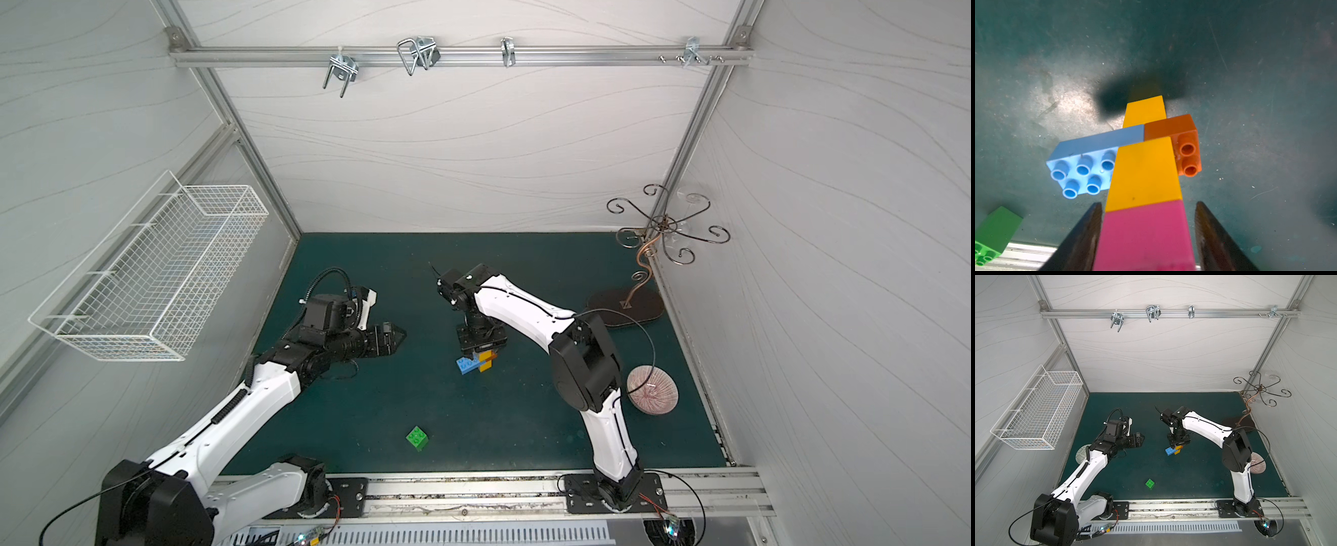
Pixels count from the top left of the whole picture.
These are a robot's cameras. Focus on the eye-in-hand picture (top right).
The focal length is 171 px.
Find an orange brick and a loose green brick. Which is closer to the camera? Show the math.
Orange brick: pixel (1180, 138), depth ≈ 9.9 cm
Loose green brick: pixel (991, 233), depth ≈ 19.4 cm
Comparison: 9.9 < 19.4
Answer: orange brick
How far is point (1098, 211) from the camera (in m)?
0.091
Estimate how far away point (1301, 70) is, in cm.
14.2
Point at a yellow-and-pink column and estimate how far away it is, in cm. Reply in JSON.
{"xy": [1143, 170], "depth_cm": 8.3}
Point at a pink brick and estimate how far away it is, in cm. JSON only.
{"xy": [1146, 235], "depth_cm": 5.9}
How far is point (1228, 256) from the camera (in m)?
0.061
